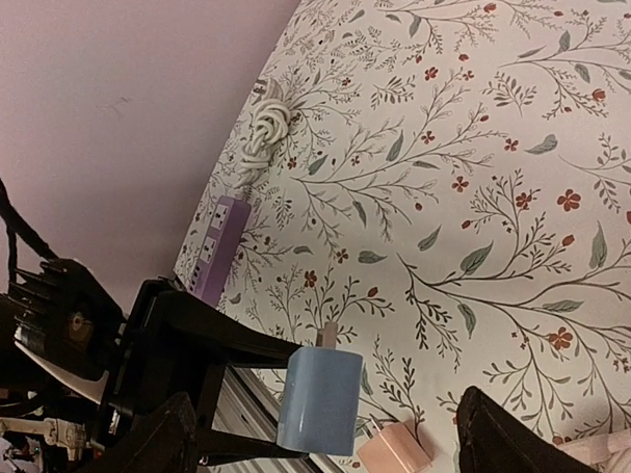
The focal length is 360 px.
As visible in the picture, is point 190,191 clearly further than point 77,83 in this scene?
Yes

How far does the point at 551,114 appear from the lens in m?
0.227

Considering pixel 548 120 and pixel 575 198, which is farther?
pixel 548 120

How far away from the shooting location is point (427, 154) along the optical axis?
12.09 inches

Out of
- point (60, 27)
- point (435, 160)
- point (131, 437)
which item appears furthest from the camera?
point (60, 27)

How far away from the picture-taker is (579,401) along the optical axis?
0.540ft

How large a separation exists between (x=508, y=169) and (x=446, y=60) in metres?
0.148

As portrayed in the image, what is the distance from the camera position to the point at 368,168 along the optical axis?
35.5 centimetres

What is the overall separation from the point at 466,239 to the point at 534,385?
12.2cm

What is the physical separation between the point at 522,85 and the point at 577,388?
0.241 m

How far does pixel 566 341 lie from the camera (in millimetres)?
184

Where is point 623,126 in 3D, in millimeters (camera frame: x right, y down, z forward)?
(224, -79, 182)

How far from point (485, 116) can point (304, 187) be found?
0.735 ft

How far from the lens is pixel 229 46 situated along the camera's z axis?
609 mm

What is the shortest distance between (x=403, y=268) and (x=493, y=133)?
0.138 meters

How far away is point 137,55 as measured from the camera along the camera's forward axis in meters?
0.515

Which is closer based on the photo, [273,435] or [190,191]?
[273,435]

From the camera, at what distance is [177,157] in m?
0.619

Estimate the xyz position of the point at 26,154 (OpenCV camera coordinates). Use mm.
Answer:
(-488, -135, 450)

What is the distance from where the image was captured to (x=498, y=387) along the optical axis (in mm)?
208

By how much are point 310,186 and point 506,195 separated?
22.9 centimetres

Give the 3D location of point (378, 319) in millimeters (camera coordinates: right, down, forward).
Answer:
(54, 71, 296)

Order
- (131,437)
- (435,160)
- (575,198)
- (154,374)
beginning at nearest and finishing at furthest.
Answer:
(131,437) < (154,374) < (575,198) < (435,160)
